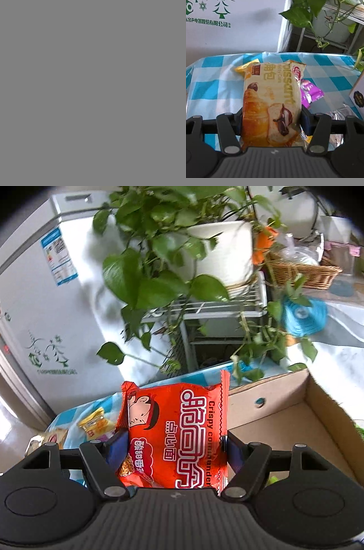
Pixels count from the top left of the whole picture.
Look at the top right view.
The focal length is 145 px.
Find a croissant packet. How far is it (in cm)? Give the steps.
Location: (270, 102)
Edge pixels: (243, 103), (301, 106)
Apparent span = √((301 − 243)² + (106 − 103)²) = 58 px
Real span ≈ 4.9 cm
Depth = focal length × real span / apparent span = 145 × 4.9 / 58 = 12.2 cm
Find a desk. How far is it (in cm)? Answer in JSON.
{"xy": [214, 90], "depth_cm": 28.1}
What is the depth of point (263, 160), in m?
0.05
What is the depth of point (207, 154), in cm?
5.3
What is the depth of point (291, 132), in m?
0.11
